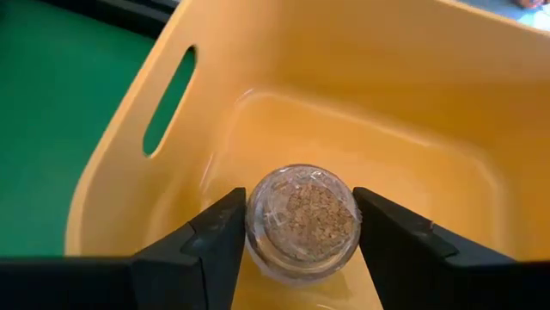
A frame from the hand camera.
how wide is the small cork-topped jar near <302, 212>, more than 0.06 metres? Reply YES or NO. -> NO
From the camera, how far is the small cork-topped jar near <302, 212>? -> The camera is 3.6 inches from the small cork-topped jar near <302, 212>.
